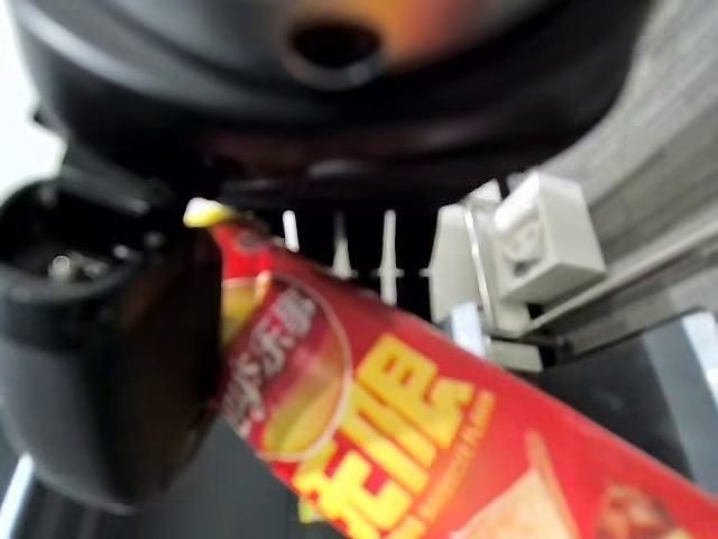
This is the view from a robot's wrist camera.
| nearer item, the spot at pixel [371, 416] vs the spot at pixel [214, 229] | spot at pixel [371, 416] |
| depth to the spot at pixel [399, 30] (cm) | 4.2 |
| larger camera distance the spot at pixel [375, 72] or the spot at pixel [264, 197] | spot at pixel [264, 197] |
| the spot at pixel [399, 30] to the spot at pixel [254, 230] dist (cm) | 6.7 |
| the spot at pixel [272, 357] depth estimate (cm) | 8.1 |
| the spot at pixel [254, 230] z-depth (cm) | 9.6 |
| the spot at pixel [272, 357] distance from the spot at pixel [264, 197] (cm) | 3.7 |
